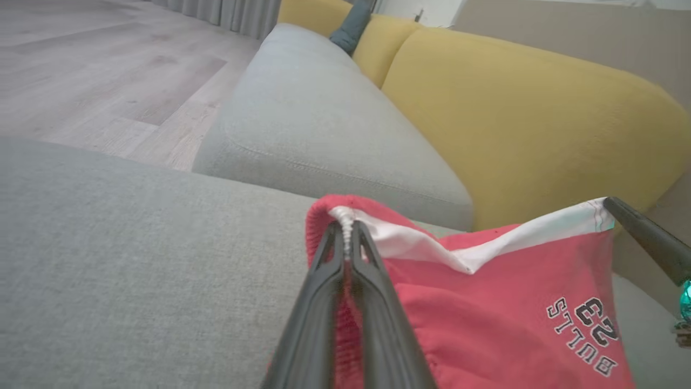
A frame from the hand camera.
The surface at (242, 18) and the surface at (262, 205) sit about 3528 mm from each other.
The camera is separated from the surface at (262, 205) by 248 mm.
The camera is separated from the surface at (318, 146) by 453 mm.
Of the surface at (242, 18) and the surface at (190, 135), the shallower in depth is the surface at (190, 135).
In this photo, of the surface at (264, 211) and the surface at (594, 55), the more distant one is the surface at (594, 55).
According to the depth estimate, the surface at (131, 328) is 128 mm from the camera.
